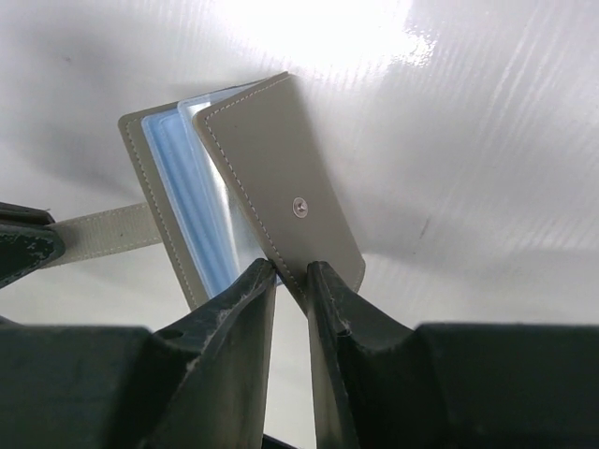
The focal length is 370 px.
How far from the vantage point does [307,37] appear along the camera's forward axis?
17.7 centimetres

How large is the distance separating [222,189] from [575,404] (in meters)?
0.144

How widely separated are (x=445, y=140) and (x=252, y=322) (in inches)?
5.50

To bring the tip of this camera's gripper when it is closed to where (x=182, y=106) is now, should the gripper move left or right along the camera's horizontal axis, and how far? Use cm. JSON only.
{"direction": "left", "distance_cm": 4.9}

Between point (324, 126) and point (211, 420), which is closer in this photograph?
point (211, 420)

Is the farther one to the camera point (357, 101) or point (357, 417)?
point (357, 101)

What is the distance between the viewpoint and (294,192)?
17.4 centimetres

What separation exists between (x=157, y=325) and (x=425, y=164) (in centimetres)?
20.1

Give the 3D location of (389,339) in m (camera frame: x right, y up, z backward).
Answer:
(0.018, -0.022, -0.073)

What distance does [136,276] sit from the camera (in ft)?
0.803

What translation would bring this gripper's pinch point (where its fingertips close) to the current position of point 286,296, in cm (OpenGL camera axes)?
(-0.5, -2.4, -8.0)

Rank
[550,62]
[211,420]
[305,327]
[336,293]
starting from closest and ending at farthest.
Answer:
[211,420]
[336,293]
[550,62]
[305,327]

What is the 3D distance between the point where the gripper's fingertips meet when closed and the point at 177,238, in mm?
62

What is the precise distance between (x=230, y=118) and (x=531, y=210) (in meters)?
0.156

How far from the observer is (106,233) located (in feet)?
0.563

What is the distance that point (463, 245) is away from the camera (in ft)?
0.663

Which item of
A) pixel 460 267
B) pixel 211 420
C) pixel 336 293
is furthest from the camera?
pixel 460 267

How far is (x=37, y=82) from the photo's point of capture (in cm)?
20.6

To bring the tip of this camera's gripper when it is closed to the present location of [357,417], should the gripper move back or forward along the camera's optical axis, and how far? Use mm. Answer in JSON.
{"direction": "back", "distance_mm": 86}

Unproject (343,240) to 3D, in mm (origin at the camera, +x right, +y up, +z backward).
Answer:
(24, -8, -201)

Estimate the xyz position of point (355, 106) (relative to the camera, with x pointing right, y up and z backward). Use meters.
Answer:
(0.028, 0.060, -0.185)

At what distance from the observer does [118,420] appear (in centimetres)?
3.1

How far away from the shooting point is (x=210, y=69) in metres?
0.190

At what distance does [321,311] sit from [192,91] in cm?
14.6

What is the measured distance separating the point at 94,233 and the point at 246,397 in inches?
4.90

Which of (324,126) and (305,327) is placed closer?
(324,126)

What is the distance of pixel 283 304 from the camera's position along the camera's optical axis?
0.759 feet
